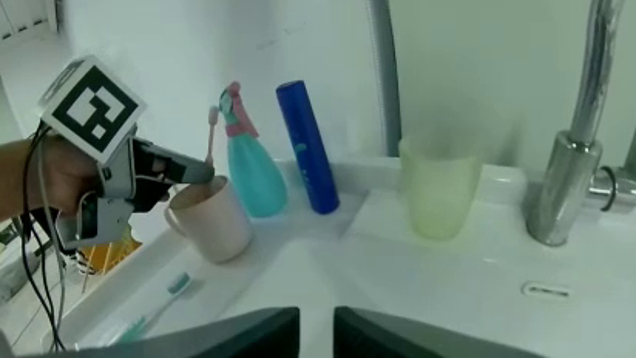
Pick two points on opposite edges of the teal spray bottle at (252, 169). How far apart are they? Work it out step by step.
Actual size ≈ 18.7 cm
Endpoints: (219, 99), (273, 214)
Size in pixels = √((273 − 219)² + (214 − 99)²) = 127 px
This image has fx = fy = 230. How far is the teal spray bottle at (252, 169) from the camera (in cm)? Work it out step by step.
Distance from the camera = focal length × actual size / size in pixels = 230 × 18.7 / 127 = 33.9 cm
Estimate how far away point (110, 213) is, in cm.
18.1
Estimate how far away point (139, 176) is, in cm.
19.8
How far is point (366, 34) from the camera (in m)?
0.327
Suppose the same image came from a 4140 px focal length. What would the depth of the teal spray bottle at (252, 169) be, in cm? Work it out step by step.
Distance from the camera = focal length × actual size / size in pixels = 4140 × 18.7 / 127 = 609.6 cm
